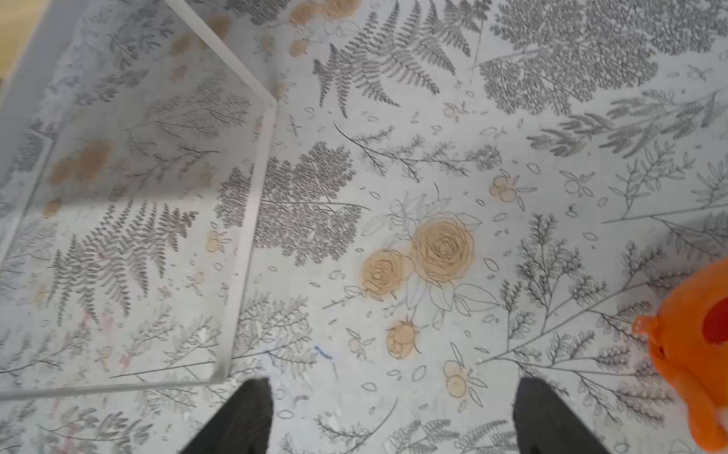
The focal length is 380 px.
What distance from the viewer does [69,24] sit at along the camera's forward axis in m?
0.173

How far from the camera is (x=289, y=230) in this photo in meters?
0.287

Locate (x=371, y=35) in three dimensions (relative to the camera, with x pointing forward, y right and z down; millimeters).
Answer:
(310, 7, -152)

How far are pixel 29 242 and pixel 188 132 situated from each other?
0.191 meters

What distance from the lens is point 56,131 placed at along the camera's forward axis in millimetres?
441

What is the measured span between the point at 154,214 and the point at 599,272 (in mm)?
341

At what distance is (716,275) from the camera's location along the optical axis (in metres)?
0.152

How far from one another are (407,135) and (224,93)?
192 millimetres

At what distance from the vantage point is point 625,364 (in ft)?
0.618

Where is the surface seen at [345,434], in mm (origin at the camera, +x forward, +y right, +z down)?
(233, -9, 110)

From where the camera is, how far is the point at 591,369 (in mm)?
193

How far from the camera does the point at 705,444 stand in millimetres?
138

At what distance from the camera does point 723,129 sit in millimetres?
195

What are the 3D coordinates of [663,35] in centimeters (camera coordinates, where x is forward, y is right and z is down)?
(21.9, 19.3, -11.4)

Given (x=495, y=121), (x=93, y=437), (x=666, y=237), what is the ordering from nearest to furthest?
1. (x=666, y=237)
2. (x=495, y=121)
3. (x=93, y=437)

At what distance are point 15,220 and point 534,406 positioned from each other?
1.689ft

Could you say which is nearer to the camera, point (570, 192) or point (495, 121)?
point (570, 192)

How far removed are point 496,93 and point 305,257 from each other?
172 mm

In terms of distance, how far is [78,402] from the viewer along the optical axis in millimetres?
314

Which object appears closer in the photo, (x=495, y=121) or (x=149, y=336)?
(x=495, y=121)

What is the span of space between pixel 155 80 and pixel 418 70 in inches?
11.37

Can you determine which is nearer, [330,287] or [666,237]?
[666,237]

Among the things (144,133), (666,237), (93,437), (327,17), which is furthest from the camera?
(144,133)
